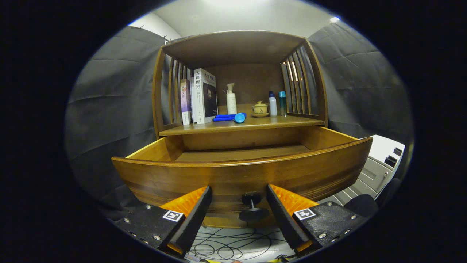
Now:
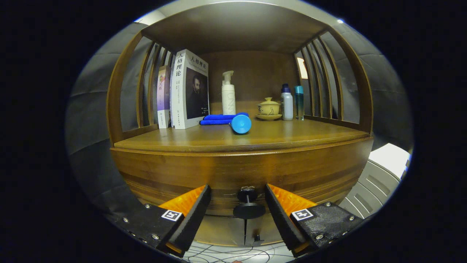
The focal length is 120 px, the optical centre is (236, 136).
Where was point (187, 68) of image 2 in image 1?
[203, 82]
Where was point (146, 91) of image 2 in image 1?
[172, 97]
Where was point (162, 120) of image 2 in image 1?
[186, 118]
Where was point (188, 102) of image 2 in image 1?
[205, 106]
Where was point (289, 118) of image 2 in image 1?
[274, 115]
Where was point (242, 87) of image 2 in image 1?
[240, 92]
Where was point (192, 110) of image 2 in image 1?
[208, 111]
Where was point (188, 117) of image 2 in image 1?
[206, 116]
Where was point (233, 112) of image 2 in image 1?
[235, 112]
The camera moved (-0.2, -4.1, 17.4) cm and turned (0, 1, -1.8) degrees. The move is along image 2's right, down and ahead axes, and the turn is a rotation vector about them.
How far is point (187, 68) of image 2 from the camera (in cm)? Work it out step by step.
In image 1: (203, 82)
Lens distortion: too large to triangulate
Depth ≈ 26.0 cm
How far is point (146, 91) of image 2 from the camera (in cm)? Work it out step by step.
In image 1: (172, 97)
Lens distortion: too large to triangulate
Depth ≈ 24.9 cm
